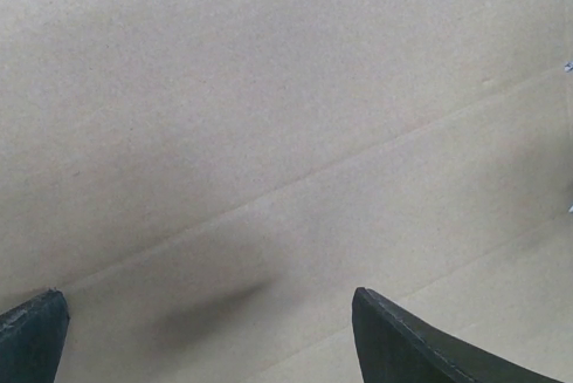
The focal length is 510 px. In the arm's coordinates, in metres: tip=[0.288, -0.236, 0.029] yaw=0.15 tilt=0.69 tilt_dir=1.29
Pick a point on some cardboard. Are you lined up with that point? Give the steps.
Cardboard: pixel (204, 136)
Going straight down, the gripper lands at: (193, 282)
Offset right in the picture: about 0.003 m
Offset up in the picture: about 0.046 m
Picture right, in the arm's axes = (cos(yaw), sin(yaw)) = (cos(0.15), sin(0.15)) = (0.989, 0.149)
Picture up, in the arm's axes = (-sin(yaw), cos(yaw)) = (-0.149, 0.989)
Move = offset right * picture right + offset up * picture up = 0.003 * (0.989, 0.149) + 0.046 * (-0.149, 0.989) = (-0.004, 0.046) m
New position = tip + move = (0.288, -0.236) + (-0.004, 0.046) = (0.284, -0.190) m
Length of the move = sqrt((-0.004)^2 + 0.046^2) = 0.046 m
Lined up (within 0.02 m)? 0.046 >= 0.02, so no
